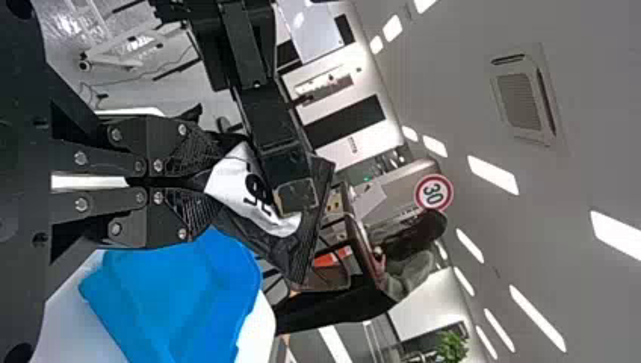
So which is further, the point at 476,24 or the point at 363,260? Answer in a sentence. Between the point at 476,24 and the point at 363,260, the object deeper in the scene is the point at 476,24.
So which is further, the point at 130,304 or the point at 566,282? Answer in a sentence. Between the point at 130,304 and the point at 566,282, the object deeper in the scene is the point at 566,282.
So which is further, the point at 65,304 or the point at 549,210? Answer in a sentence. Between the point at 65,304 and the point at 549,210, the object deeper in the scene is the point at 549,210.
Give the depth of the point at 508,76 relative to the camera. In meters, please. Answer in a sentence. The scene depth at the point at 508,76 is 2.90 meters.
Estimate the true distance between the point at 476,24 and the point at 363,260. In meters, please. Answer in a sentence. The distance of the point at 476,24 from the point at 363,260 is about 2.59 meters.
